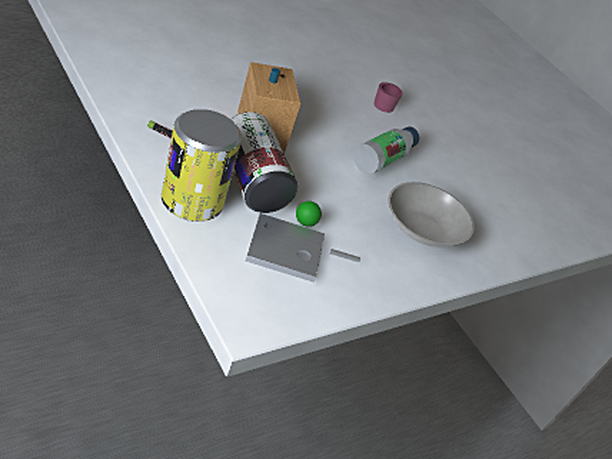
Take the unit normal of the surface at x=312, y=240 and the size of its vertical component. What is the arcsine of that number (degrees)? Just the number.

90

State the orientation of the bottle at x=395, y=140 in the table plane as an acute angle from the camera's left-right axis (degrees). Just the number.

48

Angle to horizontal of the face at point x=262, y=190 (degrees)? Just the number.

89

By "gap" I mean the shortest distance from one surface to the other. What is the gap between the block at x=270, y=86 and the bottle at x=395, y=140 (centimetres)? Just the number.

9

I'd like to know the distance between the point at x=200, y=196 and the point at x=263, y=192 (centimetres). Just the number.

8

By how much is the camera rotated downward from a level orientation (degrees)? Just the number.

40

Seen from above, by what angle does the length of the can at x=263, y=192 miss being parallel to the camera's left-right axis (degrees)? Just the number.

71

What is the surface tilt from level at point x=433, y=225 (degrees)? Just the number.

1

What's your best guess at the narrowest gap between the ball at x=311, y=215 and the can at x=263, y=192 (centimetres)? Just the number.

1

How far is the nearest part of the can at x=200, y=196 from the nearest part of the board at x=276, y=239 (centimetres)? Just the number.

4

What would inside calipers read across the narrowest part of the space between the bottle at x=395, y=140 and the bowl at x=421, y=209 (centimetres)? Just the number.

4

